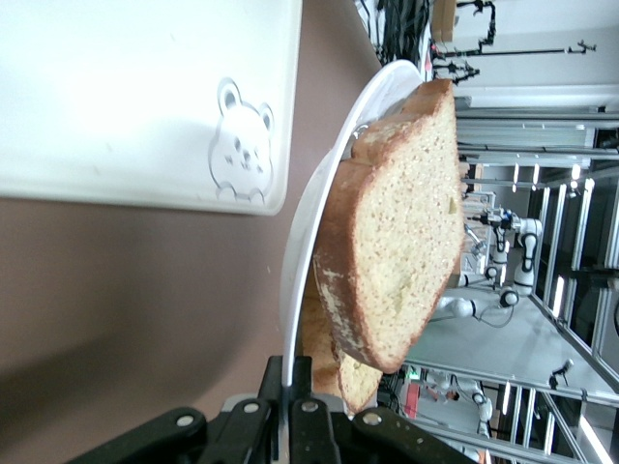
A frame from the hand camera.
(1) Looking at this photo, what's the depth of the surface at <127, 163>? Round it.
Solution: 0.23m
(2) Quick one: how much further out is the surface at <31, 423> than the surface at <175, 422>? Round it.
Solution: 0.08m
(3) Where along the depth axis is the surface at <43, 161>, counting from the camera? Round it.
Solution: 0.18m
(4) The surface at <43, 356> is how far from the camera? Round it.
Solution: 0.19m
(5) How far is the surface at <43, 161> away from the surface at <127, 163>? Round it.
Solution: 0.05m
(6) Checking: how far is the surface at <375, 219> from my camera right now? Round it.
Solution: 0.14m
(7) Depth reading at the surface at <177, 416>? Round it.
Solution: 0.11m
(8) For the log: distance between the surface at <177, 416> and the surface at <43, 356>? Round it.
Solution: 0.13m
